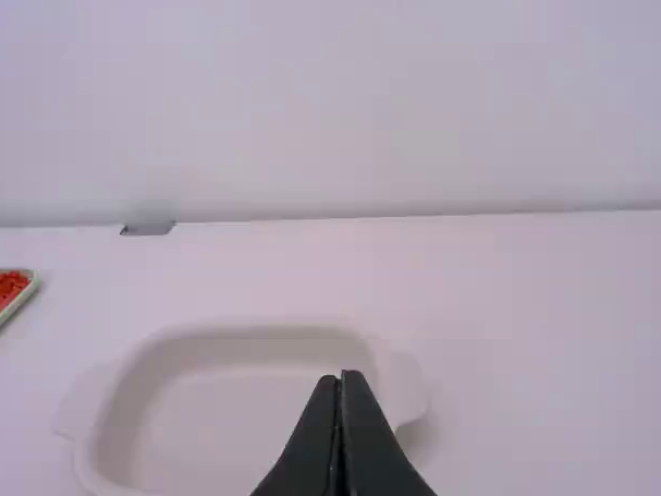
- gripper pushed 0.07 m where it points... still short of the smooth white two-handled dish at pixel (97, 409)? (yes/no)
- Yes
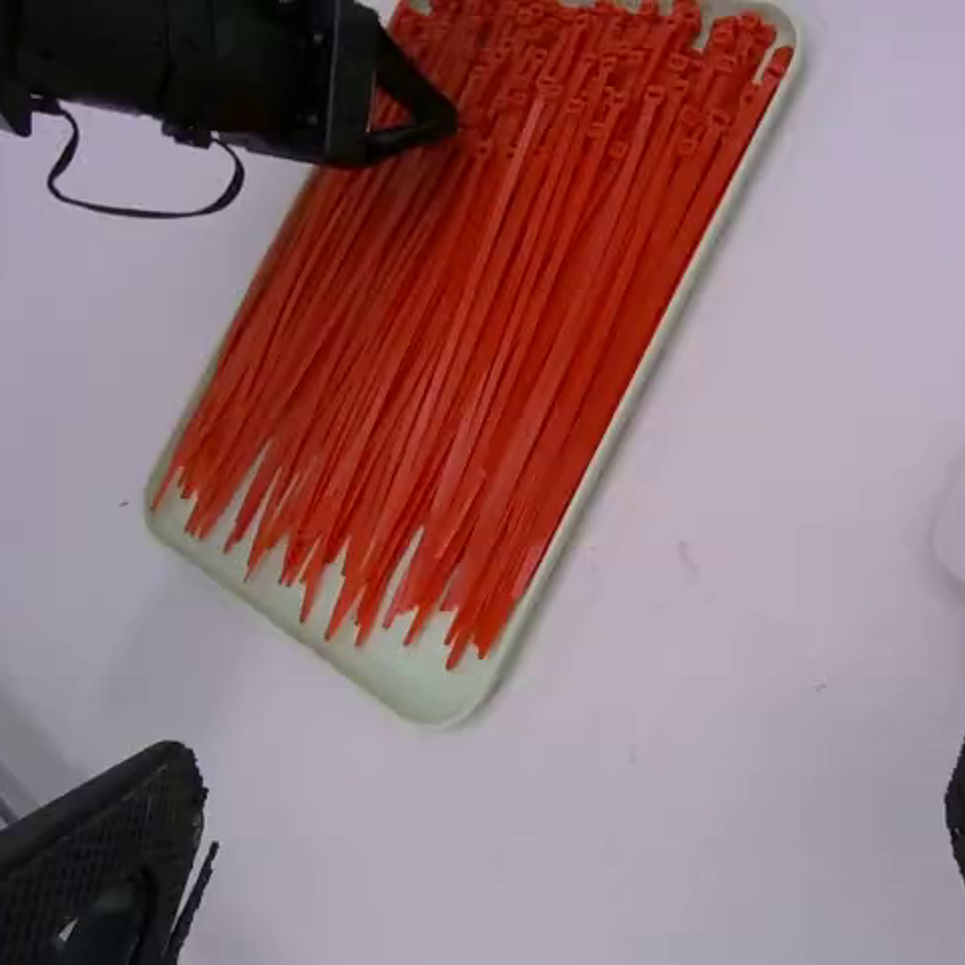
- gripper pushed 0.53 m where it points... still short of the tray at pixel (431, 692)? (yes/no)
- No
